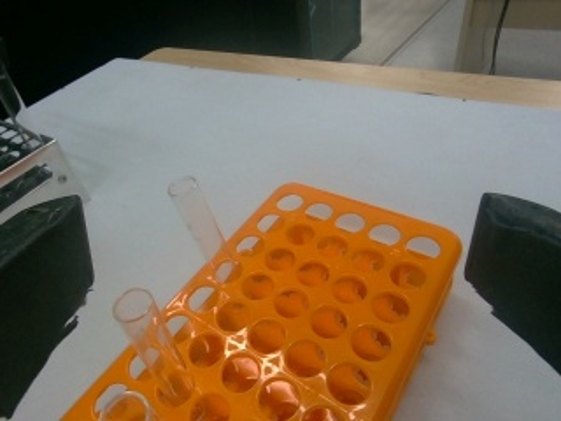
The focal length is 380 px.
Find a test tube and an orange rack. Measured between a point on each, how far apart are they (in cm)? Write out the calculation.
Test tube: at (135, 311), depth ≈ 14.0 cm
Orange rack: at (304, 334), depth ≈ 18.8 cm
Gap in the image plane ≈ 7.3 cm
Depth gap = 18.8 - 14.0 = 4.8 cm
Total distance = √(gap in the image plane² + depth gap²) = √(7.3² + 4.8²) = 8.7 cm
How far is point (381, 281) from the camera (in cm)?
20.2
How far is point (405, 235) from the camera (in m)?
0.222
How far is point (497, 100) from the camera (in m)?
0.422
